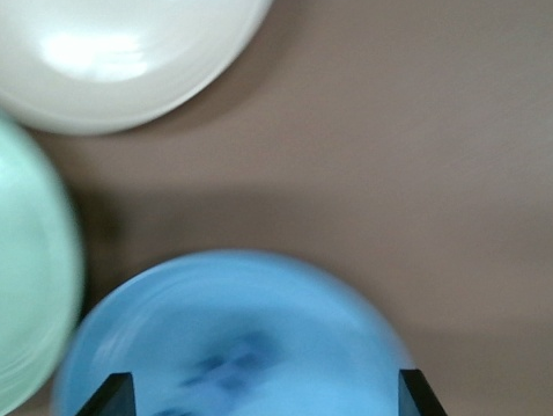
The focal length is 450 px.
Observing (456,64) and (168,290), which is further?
(168,290)

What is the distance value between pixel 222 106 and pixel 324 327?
13.7cm

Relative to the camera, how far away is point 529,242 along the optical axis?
237mm

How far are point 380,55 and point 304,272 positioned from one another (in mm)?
126

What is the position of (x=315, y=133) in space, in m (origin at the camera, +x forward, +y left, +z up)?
(0.249, -0.022, 0.041)

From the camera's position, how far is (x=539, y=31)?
8.95 inches

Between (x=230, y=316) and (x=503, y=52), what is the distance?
207 millimetres

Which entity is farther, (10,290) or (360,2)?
(10,290)

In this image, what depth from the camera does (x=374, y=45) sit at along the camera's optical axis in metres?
0.240

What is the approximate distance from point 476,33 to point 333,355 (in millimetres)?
191

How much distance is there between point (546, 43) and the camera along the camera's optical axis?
0.227m

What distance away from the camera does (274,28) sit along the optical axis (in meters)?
0.247

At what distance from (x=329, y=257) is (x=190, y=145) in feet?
0.335

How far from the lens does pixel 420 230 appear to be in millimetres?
245

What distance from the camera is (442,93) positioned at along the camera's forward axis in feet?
0.778

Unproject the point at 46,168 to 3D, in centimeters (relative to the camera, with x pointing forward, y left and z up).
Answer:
(26.5, 13.3, 2.3)

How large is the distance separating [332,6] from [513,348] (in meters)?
0.213

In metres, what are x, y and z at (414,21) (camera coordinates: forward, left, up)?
(0.236, -0.074, 0.099)

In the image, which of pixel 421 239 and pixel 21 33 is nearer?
pixel 421 239

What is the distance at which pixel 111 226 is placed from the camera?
0.889ft

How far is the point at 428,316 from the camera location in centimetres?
24.8
